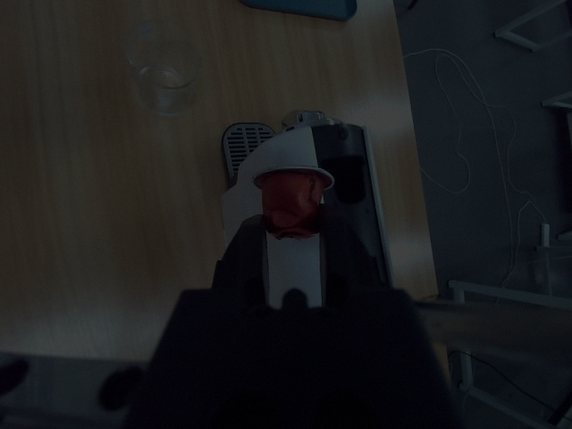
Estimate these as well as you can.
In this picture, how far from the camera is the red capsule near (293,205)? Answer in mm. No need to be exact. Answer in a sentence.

I'd say 114 millimeters.

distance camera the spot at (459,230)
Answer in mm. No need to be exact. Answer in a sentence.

I'd estimate 1790 millimeters.

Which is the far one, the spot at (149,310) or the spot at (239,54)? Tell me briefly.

The spot at (239,54).

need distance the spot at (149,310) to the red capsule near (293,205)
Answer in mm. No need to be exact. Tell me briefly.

Roughly 298 millimeters in a straight line.

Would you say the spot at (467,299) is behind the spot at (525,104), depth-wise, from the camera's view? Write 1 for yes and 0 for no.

0

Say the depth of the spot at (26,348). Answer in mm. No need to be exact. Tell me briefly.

Close to 272 millimeters.

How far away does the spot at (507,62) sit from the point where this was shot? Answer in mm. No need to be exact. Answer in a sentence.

It's roughly 2173 millimeters from the lens.

